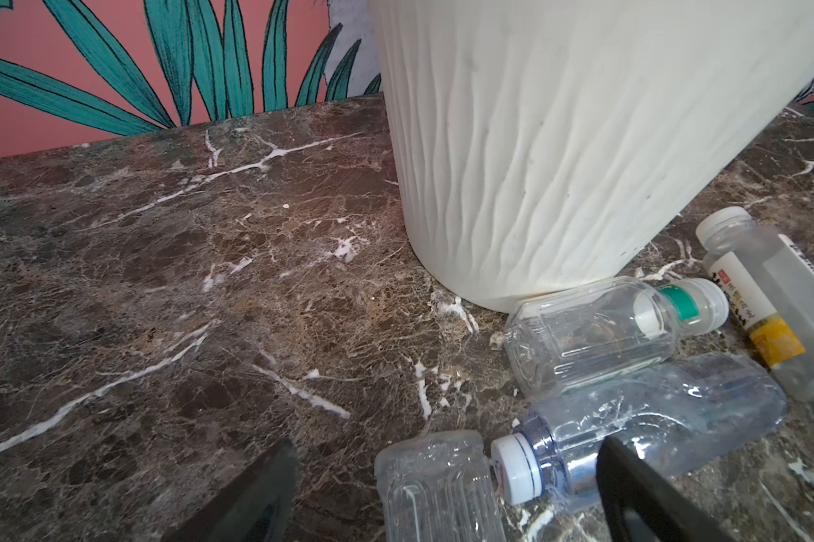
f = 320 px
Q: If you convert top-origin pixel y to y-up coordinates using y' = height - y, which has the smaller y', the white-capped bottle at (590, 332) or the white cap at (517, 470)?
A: the white cap
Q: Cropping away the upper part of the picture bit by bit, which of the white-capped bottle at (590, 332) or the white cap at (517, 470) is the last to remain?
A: the white cap
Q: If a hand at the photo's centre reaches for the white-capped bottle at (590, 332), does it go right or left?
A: right
